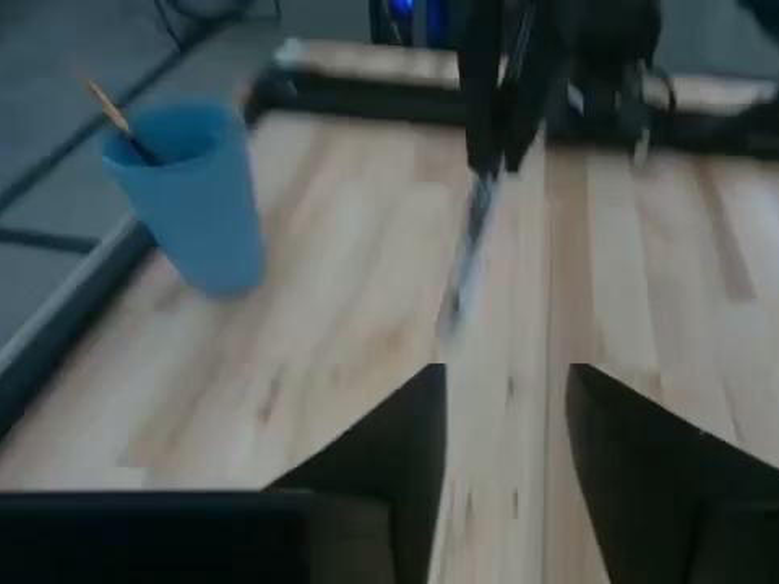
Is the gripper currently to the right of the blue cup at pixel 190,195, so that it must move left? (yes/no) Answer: Yes
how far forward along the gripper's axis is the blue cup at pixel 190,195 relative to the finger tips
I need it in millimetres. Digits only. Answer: 220
